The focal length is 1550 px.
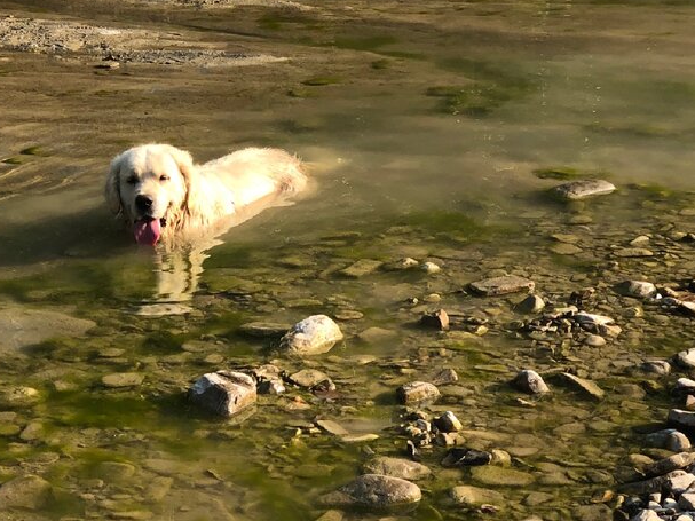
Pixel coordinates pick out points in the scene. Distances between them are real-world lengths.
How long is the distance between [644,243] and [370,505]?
108 inches

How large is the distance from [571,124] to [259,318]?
3.28 meters

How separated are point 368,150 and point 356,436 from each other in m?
3.39

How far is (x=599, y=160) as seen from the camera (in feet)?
27.7

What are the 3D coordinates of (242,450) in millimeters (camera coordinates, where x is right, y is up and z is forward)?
(-362, -653, 5351)

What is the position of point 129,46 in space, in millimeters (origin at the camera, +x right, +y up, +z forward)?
(-1514, 1492, 10721)

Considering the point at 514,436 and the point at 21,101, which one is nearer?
the point at 514,436

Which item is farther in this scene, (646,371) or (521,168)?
(521,168)

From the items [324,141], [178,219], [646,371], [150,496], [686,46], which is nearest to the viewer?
[150,496]

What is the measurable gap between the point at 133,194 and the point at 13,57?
3.57 meters

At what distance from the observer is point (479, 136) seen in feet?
29.0

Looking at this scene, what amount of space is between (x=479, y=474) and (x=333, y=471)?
19.0 inches

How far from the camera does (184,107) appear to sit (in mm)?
9374

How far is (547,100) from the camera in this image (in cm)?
960

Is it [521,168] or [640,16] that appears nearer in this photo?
[521,168]

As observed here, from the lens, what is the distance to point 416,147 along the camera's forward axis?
8.66 m

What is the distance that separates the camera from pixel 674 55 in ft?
35.0

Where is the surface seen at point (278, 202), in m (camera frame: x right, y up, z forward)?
(-0.35, 0.30, 7.87)

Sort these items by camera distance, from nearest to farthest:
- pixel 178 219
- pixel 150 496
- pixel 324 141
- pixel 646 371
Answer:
pixel 150 496 < pixel 646 371 < pixel 178 219 < pixel 324 141

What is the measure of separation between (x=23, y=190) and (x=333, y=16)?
4454 mm

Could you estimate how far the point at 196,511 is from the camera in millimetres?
4959

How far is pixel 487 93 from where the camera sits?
972 cm

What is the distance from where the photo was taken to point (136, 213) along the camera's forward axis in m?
7.18
